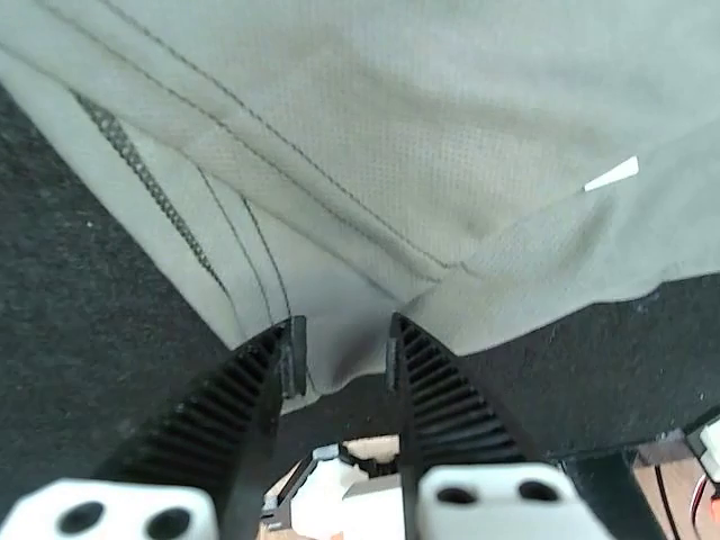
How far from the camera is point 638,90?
129mm

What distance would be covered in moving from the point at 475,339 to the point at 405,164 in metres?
0.069

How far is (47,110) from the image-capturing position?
4.53 inches

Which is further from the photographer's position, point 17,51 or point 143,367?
point 143,367

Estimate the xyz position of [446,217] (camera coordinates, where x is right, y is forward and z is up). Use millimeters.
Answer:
(26, 137, 12)

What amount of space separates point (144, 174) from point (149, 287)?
43 millimetres

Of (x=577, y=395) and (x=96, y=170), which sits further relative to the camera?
(x=577, y=395)

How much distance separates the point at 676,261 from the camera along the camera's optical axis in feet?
0.538

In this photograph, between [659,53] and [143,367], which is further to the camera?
[143,367]

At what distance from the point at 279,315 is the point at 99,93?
75 mm

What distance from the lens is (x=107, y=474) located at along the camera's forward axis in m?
0.081

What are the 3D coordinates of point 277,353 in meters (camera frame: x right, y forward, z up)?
(-0.017, 0.121, -0.021)

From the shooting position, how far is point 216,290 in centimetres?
14.6

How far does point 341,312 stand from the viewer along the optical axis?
0.508 feet

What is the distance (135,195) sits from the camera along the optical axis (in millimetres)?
127

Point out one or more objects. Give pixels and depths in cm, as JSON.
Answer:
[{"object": "grey shirt", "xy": [394, 135], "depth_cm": 12.1}]

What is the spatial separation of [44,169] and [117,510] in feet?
0.298

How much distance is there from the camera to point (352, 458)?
9.24 inches
